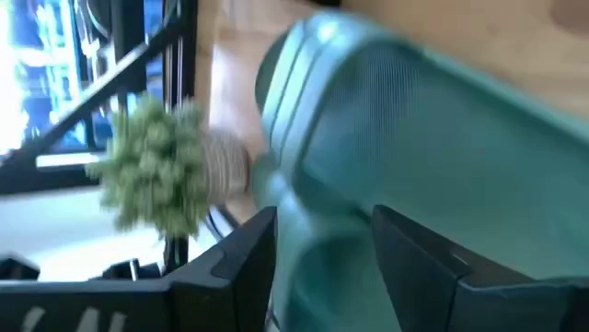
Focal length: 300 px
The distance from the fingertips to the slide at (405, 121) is 7.7 cm.
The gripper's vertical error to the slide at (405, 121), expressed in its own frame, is 2.3 cm up.
